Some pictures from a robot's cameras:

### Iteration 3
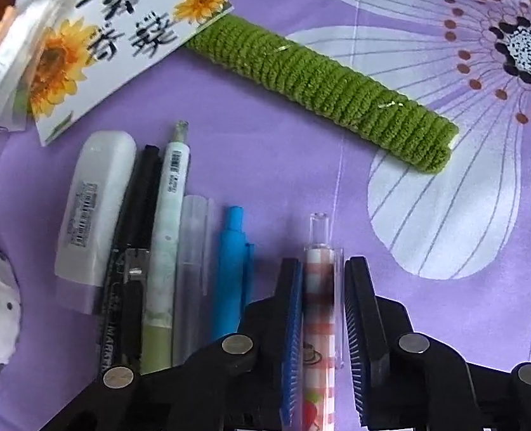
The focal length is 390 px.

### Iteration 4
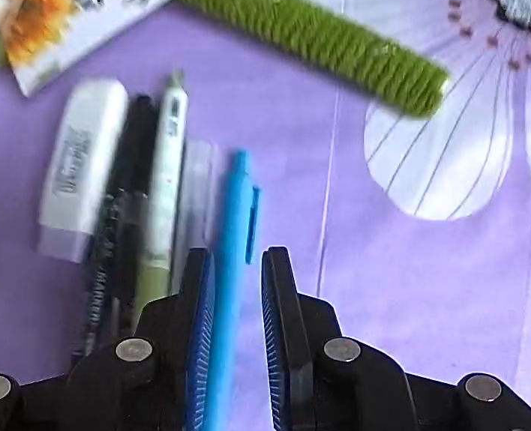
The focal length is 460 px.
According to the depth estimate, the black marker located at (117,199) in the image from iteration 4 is 0.17 metres from the camera.
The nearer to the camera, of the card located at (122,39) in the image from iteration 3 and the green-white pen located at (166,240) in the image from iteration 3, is the green-white pen.
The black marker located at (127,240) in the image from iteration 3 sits 0.15 metres from the camera.
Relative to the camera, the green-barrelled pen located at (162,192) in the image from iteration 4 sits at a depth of 0.17 metres.
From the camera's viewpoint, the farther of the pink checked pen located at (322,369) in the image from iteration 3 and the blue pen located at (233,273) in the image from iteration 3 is the blue pen.
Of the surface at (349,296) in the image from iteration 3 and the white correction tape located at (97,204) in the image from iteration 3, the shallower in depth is the surface at (349,296) in the image from iteration 3.
